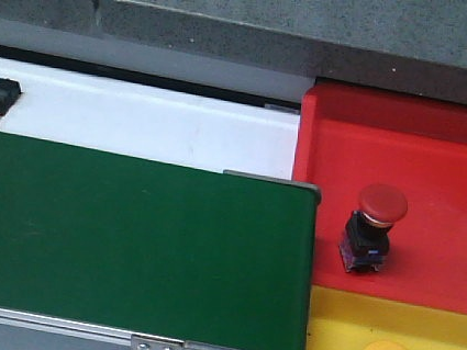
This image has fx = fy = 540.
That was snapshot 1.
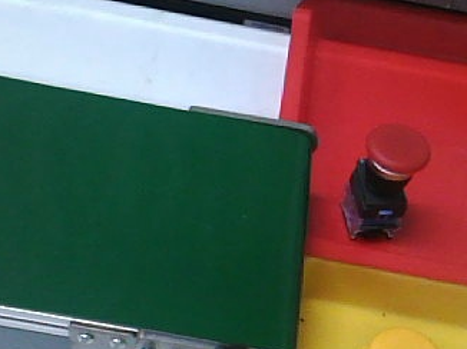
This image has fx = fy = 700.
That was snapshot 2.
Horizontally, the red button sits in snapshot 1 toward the right.
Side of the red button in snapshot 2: right.
